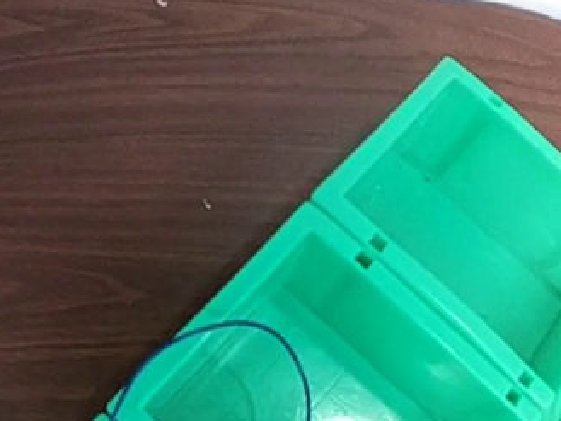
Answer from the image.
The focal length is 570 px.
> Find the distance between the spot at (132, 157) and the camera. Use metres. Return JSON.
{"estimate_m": 0.330}
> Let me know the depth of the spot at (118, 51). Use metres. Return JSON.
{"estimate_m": 0.359}
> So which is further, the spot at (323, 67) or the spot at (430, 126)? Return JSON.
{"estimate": "spot at (323, 67)"}
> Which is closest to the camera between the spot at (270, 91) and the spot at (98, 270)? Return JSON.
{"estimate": "spot at (98, 270)"}
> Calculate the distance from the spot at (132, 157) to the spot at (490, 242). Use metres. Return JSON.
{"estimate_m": 0.223}
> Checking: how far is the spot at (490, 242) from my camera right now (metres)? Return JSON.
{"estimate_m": 0.342}
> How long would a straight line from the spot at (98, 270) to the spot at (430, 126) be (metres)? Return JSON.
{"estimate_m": 0.201}
